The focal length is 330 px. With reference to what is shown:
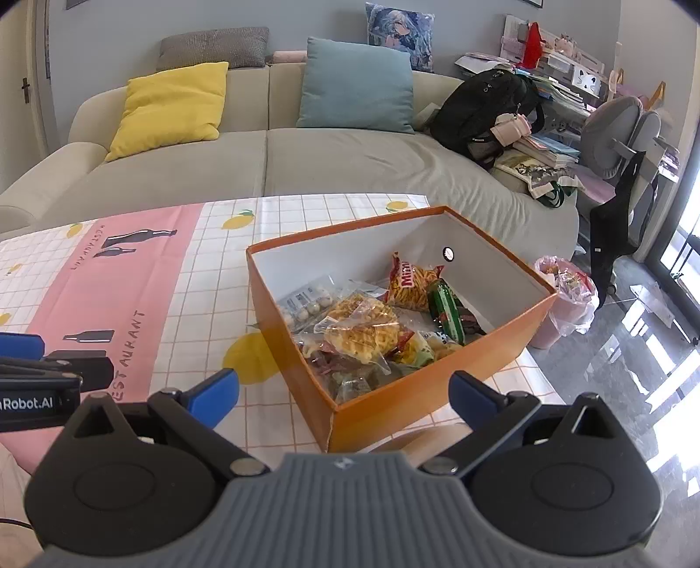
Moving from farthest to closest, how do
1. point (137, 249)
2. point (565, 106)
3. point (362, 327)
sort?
point (565, 106)
point (137, 249)
point (362, 327)

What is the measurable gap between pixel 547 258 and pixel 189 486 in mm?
1103

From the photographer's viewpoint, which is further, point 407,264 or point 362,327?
point 407,264

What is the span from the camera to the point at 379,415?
0.257 metres

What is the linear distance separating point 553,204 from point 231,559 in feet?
3.732

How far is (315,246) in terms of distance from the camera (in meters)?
0.391

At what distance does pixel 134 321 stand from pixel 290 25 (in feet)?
4.691

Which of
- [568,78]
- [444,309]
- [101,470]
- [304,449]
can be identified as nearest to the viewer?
[101,470]

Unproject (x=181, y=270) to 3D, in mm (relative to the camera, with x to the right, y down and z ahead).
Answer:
(-269, -39, 487)

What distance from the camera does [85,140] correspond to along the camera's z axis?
99.7 cm

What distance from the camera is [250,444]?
29.6 cm

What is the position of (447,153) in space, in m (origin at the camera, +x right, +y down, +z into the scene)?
(0.345, -0.479, 0.999)

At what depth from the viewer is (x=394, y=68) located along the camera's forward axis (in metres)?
1.086

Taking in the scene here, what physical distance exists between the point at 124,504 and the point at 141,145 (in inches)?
48.74

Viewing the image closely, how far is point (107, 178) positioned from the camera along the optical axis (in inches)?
30.69

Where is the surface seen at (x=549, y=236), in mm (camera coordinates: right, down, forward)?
(668, -191, 912)

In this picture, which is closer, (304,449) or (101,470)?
(101,470)

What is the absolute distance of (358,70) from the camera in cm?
106.1

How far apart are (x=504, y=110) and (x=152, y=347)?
1.200 m

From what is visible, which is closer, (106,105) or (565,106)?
(565,106)

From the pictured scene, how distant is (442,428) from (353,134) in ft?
3.356

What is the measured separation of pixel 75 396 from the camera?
0.314ft

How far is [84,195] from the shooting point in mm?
710
